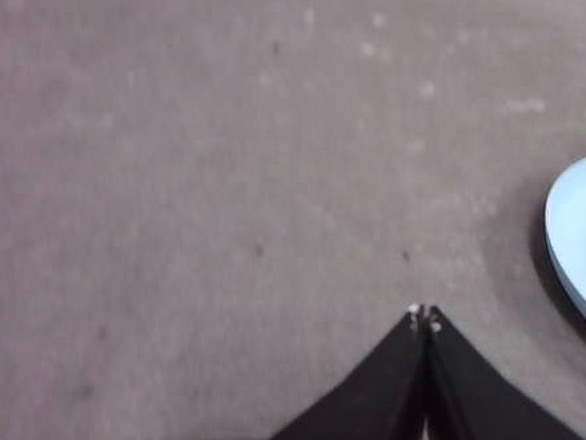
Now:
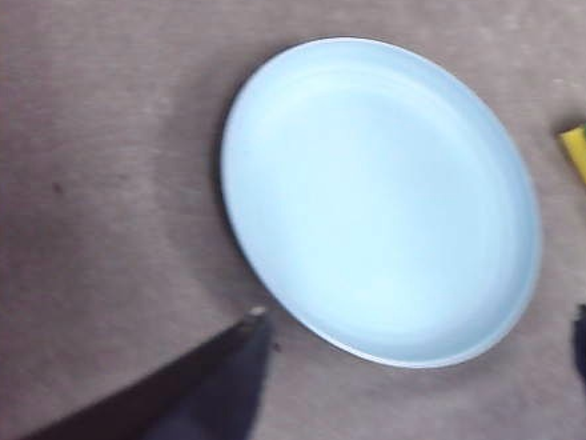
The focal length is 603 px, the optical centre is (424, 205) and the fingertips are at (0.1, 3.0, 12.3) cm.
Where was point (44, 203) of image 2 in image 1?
[396, 263]
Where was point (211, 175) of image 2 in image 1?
[533, 254]
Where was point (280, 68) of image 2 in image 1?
out of view
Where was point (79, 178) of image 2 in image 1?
[422, 248]
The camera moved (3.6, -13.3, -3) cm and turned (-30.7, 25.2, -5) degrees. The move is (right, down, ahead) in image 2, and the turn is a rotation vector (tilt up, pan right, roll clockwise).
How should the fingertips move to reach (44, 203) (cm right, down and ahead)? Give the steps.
In image 1: (396, 263)
Lens distortion: small
Corrected for the turn = (396, 263) rotated by (30.7, -25.2, 5) degrees = (88, -119)
Shift in y = -119 − 203 = -322 px
Pixels from centre = -119 − 205 = -324 px
Depth = (focal length × move down − pixels from centre × move ahead) / shift = (603 × (-13.3) − (-324) × (-3)) / (-322) = (-8019.9 − 972) / (-322) = -8991.9 / (-322) = 27.9 cm
Right of the camera ≈ -17.4 cm
Down from the camera ≈ -0.1 cm
From the fingertips = (right, down, depth) − fingertips = (-17.4, -0.1, 27.9) − (0.1, 3.0, 12.3) = (-17.5, -3.1, 15.6) cm
Would the fingertips close on that exact spot? no
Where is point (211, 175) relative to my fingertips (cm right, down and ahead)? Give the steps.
In image 1: (533, 254)
Lens distortion: small
Corrected for the turn = (533, 254) rotated by (30.7, -25.2, 5) degrees = (264, -100)
Shift in y = -100 − 175 = -275 px
Pixels from centre = -100 − 205 = -305 px
Depth = (focal length × move down − pixels from centre × move ahead) / shift = (603 × (-13.3) − (-305) × (-3)) / (-275) = (-8019.9 − 915) / (-275) = -8934.9 / (-275) = 32.5 cm
Right of the camera = (x − centre x) × depth / focal length = (211 − 424) × 32.5 / 603 = -11.5 cm
Down from the camera = (y − centre y) × depth / focal length = (175 − 205) × 32.5 / 603 = -1.6 cm
From the fingertips = (right, down, depth) − fingertips = (-11.5, -1.6, 32.5) − (0.1, 3.0, 12.3) = (-11.6, -4.6, 20.2) cm
Would the fingertips close on that exact spot? no
